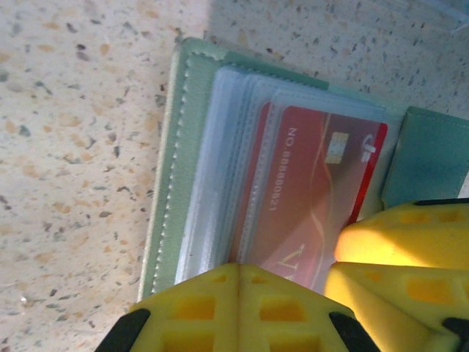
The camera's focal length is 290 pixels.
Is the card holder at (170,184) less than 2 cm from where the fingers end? no
